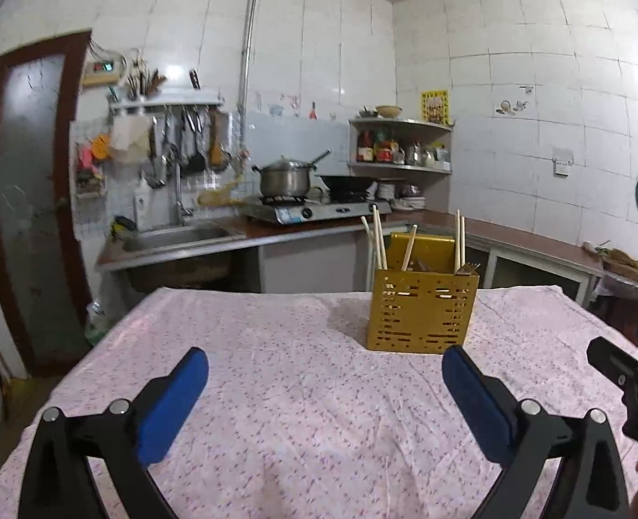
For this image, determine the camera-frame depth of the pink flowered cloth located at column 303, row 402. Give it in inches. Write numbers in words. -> twelve inches
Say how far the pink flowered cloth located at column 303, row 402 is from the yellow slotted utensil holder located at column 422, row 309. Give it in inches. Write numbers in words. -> eight inches
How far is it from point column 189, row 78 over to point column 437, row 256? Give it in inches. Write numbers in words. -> fifty-nine inches
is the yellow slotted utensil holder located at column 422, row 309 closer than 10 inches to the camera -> no
